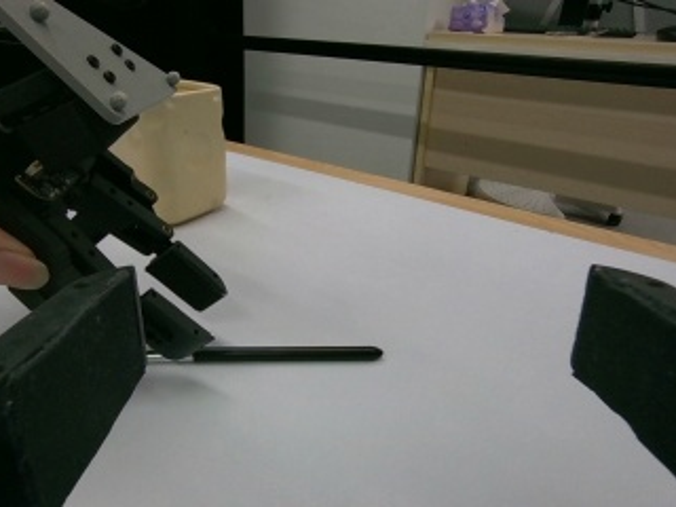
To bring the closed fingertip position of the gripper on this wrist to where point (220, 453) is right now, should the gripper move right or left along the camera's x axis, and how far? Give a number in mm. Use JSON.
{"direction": "left", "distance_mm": 53}

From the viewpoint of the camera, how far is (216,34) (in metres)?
1.388

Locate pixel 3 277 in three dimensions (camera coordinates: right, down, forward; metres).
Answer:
(-0.123, 0.009, 0.162)

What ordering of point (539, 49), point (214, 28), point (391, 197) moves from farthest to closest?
point (214, 28)
point (539, 49)
point (391, 197)

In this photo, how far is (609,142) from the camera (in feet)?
4.208

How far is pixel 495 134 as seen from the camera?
56.58 inches

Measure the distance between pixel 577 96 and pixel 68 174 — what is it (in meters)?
1.390

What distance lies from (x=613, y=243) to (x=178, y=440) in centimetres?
41.7

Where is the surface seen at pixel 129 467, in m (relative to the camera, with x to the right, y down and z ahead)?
(-0.085, 0.087, 0.182)

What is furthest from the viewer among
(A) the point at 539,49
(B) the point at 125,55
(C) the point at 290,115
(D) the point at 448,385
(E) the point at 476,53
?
(C) the point at 290,115

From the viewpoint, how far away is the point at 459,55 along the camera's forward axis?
1.091m

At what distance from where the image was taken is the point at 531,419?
0.217 m

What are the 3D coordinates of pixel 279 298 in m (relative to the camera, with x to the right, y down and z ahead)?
(-0.038, 0.030, 0.298)

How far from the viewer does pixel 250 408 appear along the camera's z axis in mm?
214

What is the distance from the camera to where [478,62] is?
107.5 centimetres

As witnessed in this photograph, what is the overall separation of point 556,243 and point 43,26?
377 mm

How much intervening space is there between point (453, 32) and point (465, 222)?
3.803ft

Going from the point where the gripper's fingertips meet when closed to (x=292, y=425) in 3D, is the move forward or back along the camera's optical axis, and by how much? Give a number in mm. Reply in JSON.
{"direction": "forward", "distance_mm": 94}

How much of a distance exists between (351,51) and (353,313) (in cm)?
104.4

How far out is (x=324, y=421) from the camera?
0.690ft

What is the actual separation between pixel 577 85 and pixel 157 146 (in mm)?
1270

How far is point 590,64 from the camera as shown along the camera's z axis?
961mm

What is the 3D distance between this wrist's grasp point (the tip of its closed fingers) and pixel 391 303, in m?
0.191

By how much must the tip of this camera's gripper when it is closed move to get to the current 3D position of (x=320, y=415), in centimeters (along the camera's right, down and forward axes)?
(-1.2, 6.9, 10.1)

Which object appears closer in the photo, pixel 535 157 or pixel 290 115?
pixel 535 157

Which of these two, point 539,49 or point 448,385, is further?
point 539,49

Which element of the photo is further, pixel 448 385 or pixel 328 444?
pixel 448 385
